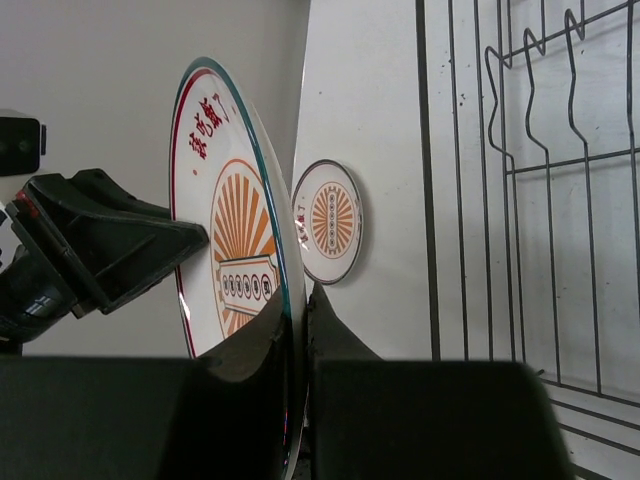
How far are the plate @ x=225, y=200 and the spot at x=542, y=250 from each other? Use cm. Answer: 30.6
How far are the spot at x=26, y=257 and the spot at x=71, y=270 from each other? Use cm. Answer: 4.7
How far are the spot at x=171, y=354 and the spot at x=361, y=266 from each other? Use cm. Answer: 45.9
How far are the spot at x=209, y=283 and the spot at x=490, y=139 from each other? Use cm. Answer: 32.2
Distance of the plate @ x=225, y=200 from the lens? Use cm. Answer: 20.5
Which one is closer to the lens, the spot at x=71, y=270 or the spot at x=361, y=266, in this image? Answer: spot at x=71, y=270
